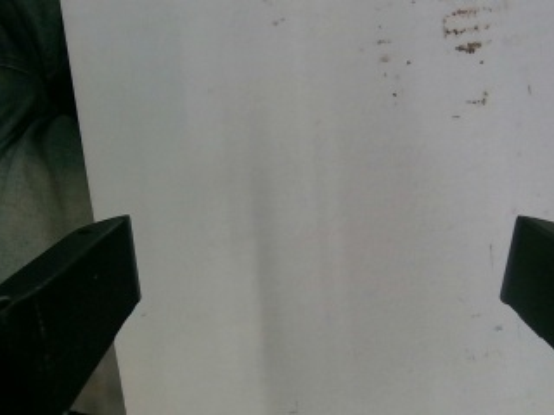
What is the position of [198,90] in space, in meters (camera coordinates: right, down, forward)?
(-0.046, -0.069, 0.222)

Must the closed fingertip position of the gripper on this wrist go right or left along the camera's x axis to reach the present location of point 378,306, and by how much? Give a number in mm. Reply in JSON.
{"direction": "right", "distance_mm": 52}

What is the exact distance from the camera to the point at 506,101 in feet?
0.759

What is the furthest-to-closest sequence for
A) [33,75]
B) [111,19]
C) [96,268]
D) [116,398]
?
[33,75]
[116,398]
[111,19]
[96,268]

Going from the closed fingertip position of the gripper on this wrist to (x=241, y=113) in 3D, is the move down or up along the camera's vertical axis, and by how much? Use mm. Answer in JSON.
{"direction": "up", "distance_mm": 62}

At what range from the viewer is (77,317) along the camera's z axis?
7.2cm

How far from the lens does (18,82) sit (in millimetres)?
337

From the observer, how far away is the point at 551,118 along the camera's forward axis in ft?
0.766

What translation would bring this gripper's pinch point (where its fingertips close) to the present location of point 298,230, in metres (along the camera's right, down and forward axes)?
(0.002, 0.008, 0.115)

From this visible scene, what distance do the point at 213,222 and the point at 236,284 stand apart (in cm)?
4.0

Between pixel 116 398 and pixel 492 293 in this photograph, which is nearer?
pixel 492 293

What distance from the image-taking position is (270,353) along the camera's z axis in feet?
0.753

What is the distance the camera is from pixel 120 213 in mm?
222

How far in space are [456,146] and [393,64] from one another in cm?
6.3

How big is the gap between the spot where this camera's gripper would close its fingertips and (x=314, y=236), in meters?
0.117

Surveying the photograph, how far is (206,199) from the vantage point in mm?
224

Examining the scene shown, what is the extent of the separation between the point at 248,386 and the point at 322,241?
0.328 ft

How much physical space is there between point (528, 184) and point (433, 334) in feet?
0.370

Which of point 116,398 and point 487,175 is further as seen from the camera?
point 116,398

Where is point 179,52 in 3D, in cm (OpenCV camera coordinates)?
(-5.7, -9.1, 22.0)

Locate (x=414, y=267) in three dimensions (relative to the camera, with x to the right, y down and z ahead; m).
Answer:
(0.086, 0.037, 0.232)

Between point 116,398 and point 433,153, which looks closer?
point 433,153

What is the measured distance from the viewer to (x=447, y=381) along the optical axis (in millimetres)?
236

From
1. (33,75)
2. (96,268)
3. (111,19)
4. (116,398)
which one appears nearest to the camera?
(96,268)

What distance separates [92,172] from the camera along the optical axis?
22.0cm

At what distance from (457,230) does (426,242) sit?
0.070ft

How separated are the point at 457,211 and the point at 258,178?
126mm
